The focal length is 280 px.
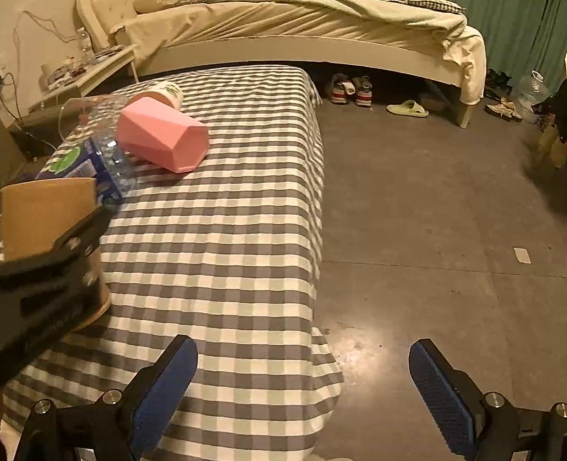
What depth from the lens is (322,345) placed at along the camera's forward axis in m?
0.20

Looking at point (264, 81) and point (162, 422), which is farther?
point (264, 81)

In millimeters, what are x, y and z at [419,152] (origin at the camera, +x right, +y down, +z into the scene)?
(607, -371, 1138)

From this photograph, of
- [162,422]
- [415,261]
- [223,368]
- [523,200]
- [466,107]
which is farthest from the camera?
[466,107]

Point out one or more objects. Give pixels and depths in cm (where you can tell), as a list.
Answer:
- bed (305, 13)
- white paper cup (166, 91): 27.6 cm
- checked tablecloth (223, 238): 21.4 cm

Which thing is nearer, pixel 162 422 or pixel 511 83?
pixel 162 422

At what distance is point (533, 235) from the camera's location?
0.84m

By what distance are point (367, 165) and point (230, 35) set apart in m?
0.92

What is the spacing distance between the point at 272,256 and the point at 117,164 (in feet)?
0.54

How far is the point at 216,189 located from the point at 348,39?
49.01 inches

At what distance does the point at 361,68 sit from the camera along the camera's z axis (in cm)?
138.2

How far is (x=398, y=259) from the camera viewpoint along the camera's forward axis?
2.630 feet

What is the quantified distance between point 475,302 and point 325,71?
1.40 m

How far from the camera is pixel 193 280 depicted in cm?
19.1

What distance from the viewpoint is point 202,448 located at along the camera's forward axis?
12.1cm

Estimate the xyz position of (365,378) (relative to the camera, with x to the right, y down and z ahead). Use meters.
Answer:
(0.200, 0.362, 0.600)

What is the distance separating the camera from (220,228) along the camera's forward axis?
0.22m

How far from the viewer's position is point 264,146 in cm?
28.5
